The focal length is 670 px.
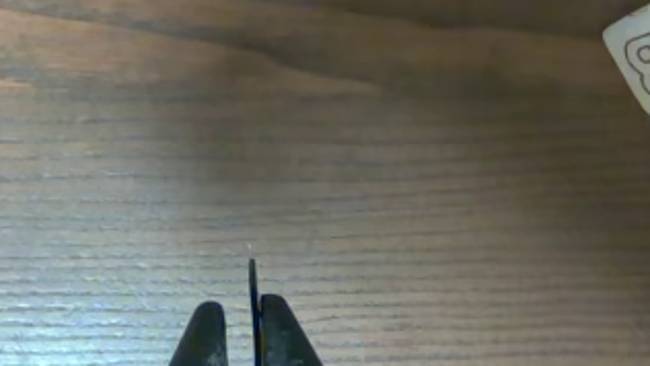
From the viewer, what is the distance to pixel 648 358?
0.214 meters

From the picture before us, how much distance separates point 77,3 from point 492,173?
132mm

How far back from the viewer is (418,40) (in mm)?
202

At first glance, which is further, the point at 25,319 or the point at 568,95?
the point at 568,95

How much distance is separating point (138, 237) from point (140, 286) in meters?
0.014

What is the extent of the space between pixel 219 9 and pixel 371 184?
0.068 meters

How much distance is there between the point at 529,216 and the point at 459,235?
0.022 meters

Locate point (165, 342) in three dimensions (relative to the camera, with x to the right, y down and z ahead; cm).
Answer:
(-4.5, 4.4, 18.6)

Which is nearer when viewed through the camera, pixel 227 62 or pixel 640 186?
pixel 227 62

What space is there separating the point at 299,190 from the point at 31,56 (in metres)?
0.086

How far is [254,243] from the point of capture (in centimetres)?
19.1

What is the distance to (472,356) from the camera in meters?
0.204

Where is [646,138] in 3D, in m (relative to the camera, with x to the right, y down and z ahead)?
(0.096, -0.014, 0.216)

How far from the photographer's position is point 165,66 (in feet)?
0.613

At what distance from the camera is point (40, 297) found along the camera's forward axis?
0.587 feet

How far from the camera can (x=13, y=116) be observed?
0.178 meters

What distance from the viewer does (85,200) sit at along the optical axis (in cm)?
18.2

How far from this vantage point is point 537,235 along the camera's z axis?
208 millimetres

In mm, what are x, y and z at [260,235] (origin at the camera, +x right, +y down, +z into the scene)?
(-19, 15, 192)

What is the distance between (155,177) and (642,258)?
145 millimetres
